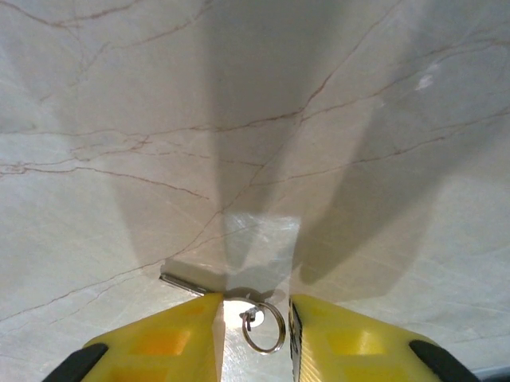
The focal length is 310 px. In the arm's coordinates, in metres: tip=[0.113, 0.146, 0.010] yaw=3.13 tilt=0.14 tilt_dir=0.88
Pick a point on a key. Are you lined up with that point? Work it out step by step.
Key: pixel (187, 284)
Spot straight below the gripper: (257, 301)
Gap right in the picture ≈ -0.021 m
Gap up in the picture ≈ 0.005 m
Picture right, in the arm's axes = (cos(yaw), sin(yaw)) = (cos(3.13), sin(3.13)) = (-1.000, 0.012)
Picture up, in the arm's axes = (-sin(yaw), cos(yaw)) = (-0.012, -1.000)
Move = gap right × picture right + gap up × picture up = -0.021 × (-1.000, 0.012) + 0.005 × (-0.012, -1.000) = (0.021, -0.005) m
Goal = tip + move = (0.113, 0.146) + (0.021, -0.005) = (0.134, 0.141) m
Distance to move = √(0.021² + (-0.005)²) = 0.022 m
Lined up (within 0.02 m)? 0.022 ≥ 0.02, so no
